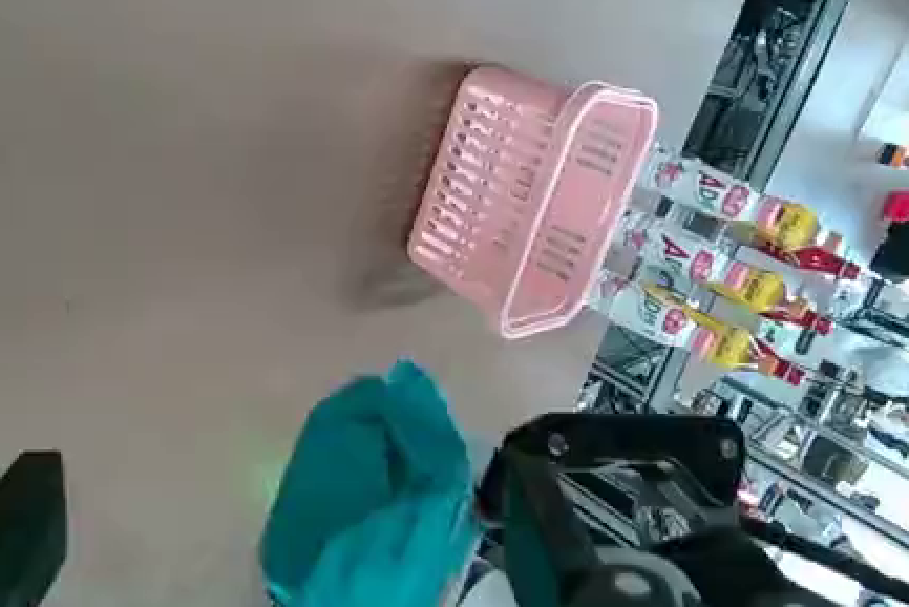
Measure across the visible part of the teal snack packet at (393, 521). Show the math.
Real span ≈ 5.2 cm
Endpoints: (284, 474), (471, 555)
Apparent span = √((471 − 284)² + (555 − 474)²) = 204 px
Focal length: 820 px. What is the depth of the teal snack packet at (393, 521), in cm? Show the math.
Distance = focal length × real span ÷ apparent span = 820 × 5.2 ÷ 204 = 20.9 cm
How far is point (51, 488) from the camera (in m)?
0.135
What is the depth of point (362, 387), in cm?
22.8
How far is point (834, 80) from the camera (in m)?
2.035
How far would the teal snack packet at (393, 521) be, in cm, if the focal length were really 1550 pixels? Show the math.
Distance = focal length × real span ÷ apparent span = 1550 × 5.2 ÷ 204 = 39.5 cm
